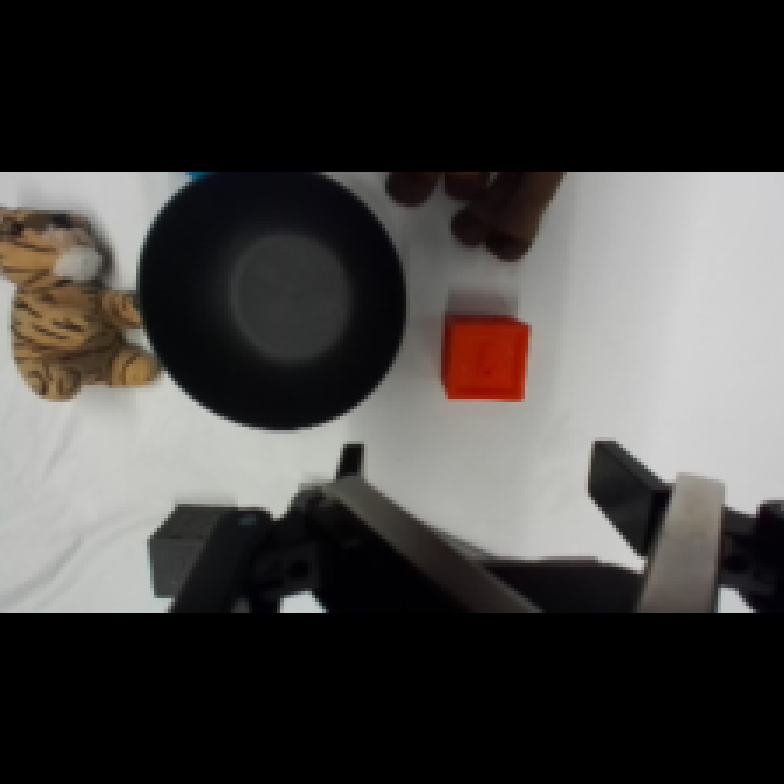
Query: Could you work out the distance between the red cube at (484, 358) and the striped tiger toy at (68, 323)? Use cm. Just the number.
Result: 27.8
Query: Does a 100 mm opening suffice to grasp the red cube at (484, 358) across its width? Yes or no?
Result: Yes.
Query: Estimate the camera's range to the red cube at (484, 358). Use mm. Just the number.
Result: 301
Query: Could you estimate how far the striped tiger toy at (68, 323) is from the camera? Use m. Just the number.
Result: 0.275
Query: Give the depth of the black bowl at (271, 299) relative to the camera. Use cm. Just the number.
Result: 33.4
